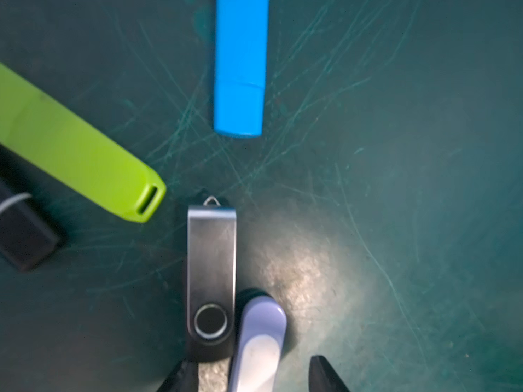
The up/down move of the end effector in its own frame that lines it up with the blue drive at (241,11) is 4.3 inches up.
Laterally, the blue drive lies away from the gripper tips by 0.2 inches to the left.
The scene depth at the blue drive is 3.0 inches.
